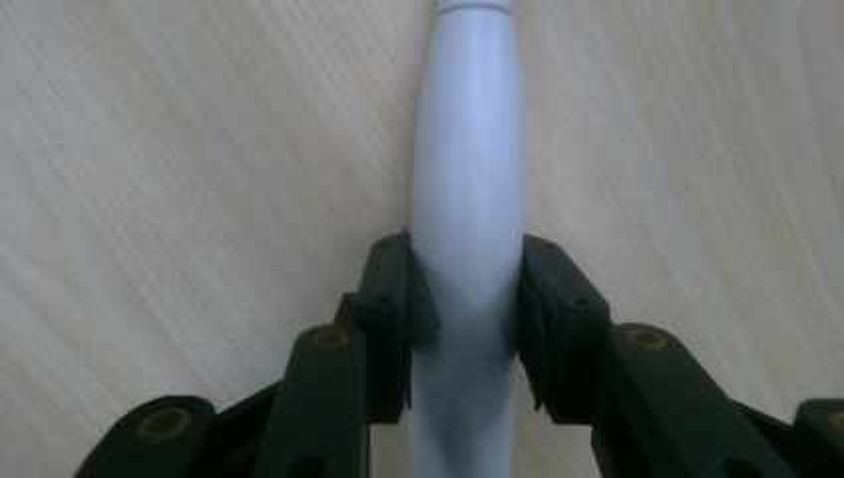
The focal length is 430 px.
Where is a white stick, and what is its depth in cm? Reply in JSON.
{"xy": [466, 230], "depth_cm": 8.2}
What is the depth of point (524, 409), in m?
0.123
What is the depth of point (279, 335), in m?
0.114
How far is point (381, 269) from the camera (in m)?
0.081
